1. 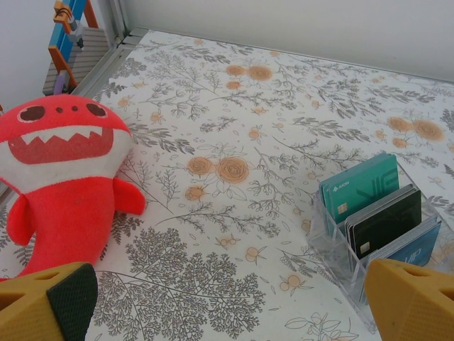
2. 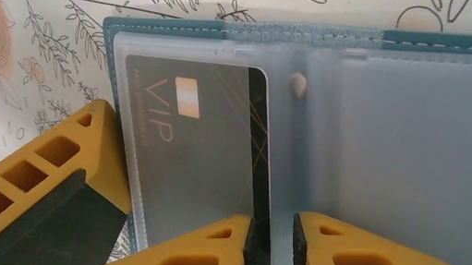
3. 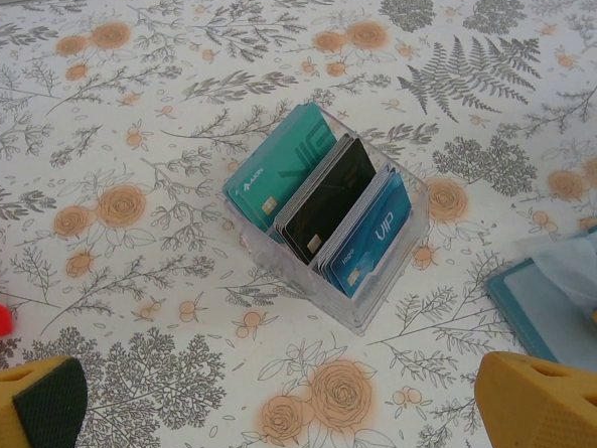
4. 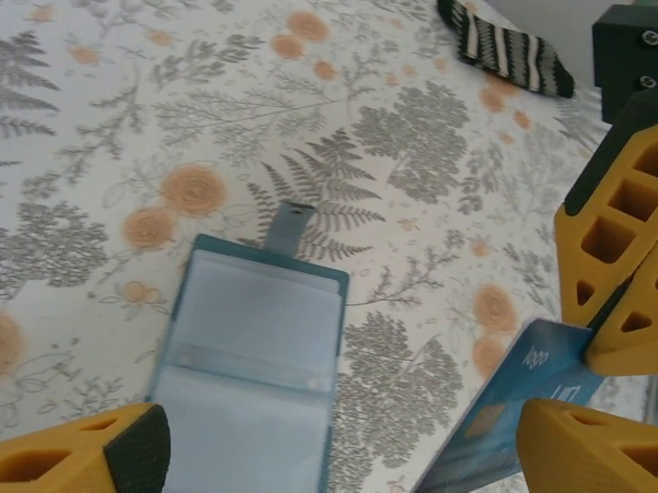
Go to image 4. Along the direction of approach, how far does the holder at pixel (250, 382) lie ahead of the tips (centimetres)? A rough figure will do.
12 cm
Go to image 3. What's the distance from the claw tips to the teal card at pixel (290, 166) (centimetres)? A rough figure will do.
19 cm
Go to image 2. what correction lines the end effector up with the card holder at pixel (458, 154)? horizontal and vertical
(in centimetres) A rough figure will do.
Right 4 cm; up 3 cm
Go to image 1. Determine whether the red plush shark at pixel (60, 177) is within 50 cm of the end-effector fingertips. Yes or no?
Yes
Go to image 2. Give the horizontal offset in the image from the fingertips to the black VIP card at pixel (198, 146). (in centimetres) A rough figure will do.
Left 2 cm
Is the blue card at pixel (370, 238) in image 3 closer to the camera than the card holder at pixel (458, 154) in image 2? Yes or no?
No
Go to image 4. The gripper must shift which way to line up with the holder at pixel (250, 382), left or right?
Left
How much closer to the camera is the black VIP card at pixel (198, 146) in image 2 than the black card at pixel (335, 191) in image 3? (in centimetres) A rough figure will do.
16 cm
